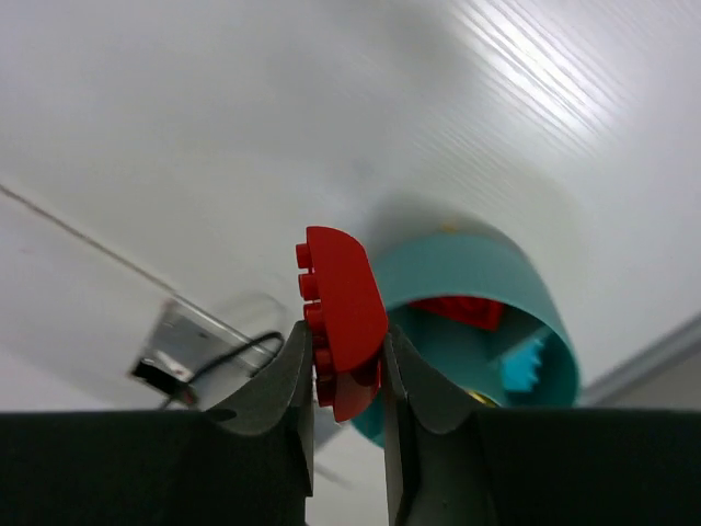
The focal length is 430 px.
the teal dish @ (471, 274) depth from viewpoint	0.239 m
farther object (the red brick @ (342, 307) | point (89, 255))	point (89, 255)
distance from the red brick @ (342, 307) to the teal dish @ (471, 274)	0.127 m
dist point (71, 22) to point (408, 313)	0.287 m
